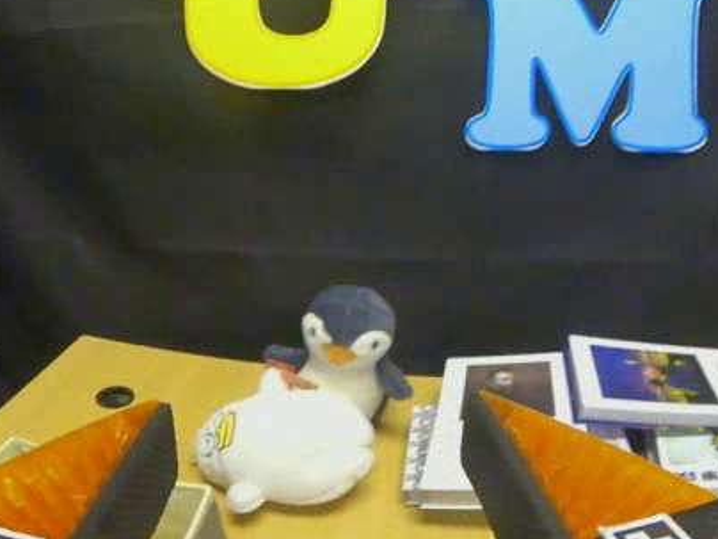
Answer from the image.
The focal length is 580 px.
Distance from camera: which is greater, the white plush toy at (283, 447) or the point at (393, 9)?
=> That would be the point at (393, 9).
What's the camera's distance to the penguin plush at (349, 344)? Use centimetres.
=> Approximately 62.4 cm.
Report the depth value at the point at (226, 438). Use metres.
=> Estimated at 0.556 m.
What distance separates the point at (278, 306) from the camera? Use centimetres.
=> The point at (278, 306) sits about 90.9 cm away.
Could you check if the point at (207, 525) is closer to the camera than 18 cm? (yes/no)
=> no
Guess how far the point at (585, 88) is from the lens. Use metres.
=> Roughly 0.705 m.
